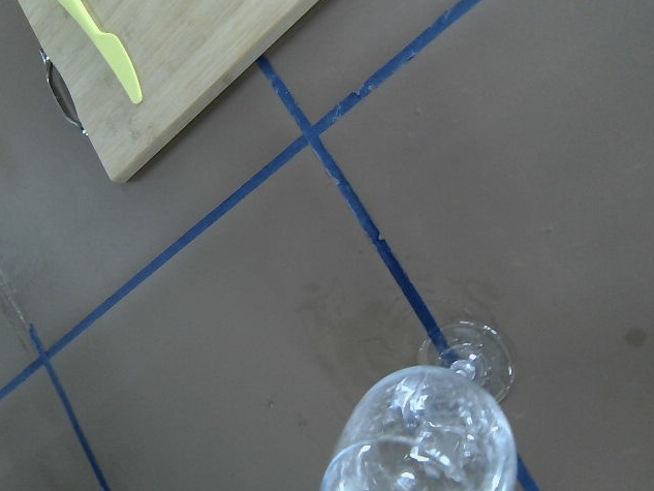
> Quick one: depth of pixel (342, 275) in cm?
39.3 cm
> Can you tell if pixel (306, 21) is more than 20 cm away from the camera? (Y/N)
Y
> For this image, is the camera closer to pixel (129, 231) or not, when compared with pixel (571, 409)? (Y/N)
N
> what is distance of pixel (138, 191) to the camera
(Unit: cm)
47.3 cm
